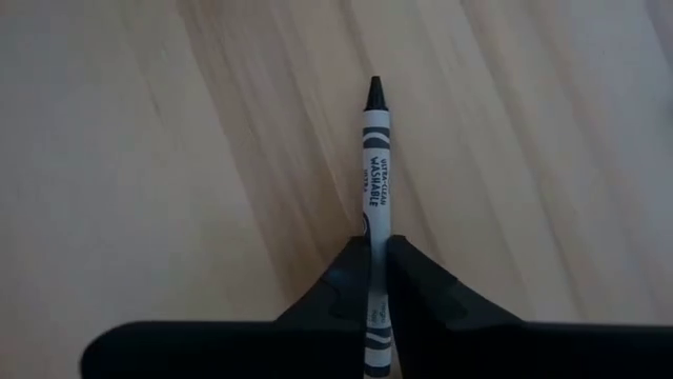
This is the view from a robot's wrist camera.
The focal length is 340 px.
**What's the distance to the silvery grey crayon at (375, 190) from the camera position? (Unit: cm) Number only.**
10.2

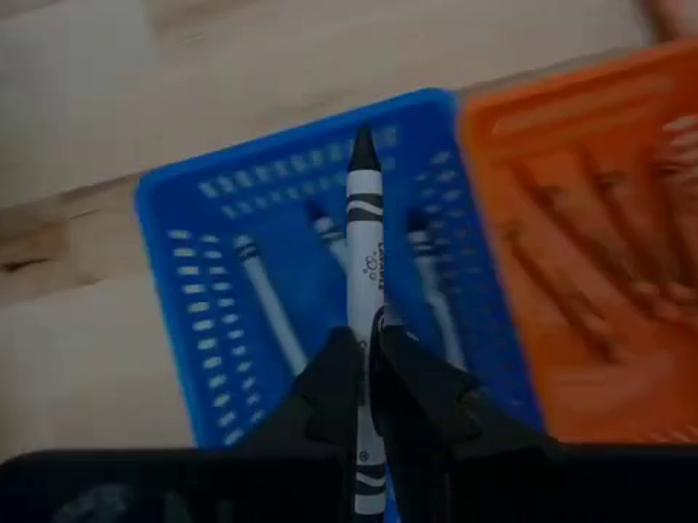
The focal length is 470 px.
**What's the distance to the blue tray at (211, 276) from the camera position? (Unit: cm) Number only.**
19.2

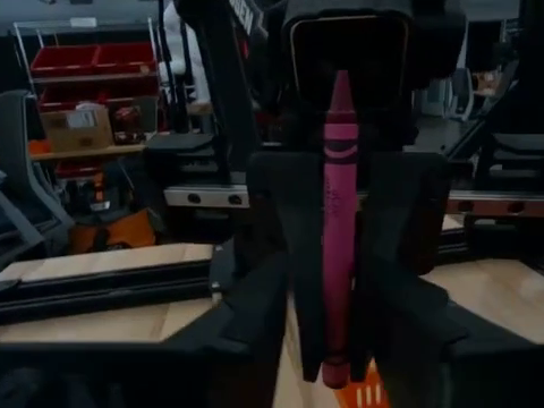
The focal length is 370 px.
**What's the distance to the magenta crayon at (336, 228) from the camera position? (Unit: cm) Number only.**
9.9

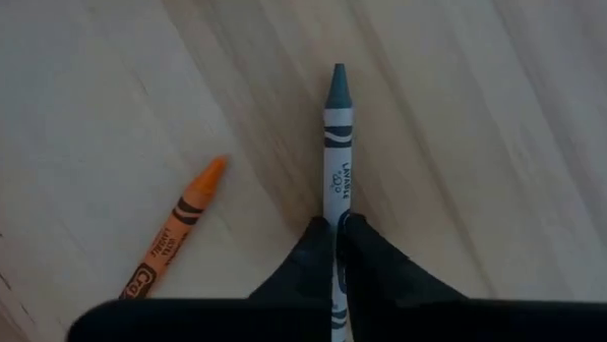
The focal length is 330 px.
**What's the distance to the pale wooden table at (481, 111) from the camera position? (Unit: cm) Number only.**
9.9

